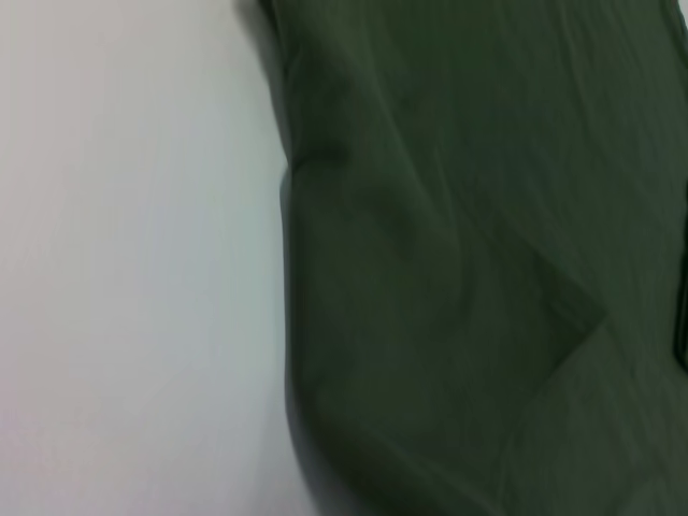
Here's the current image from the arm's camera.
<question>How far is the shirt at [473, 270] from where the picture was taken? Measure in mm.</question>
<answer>Estimated at 275 mm.</answer>
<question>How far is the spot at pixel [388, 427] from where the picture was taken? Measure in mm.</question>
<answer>Estimated at 214 mm.</answer>
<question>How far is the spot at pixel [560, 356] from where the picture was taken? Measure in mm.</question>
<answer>Estimated at 292 mm.</answer>
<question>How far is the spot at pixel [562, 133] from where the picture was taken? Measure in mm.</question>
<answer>Estimated at 378 mm.</answer>
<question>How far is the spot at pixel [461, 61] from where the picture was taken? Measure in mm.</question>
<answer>Estimated at 321 mm.</answer>
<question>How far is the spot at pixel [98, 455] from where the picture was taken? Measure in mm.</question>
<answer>Estimated at 156 mm.</answer>
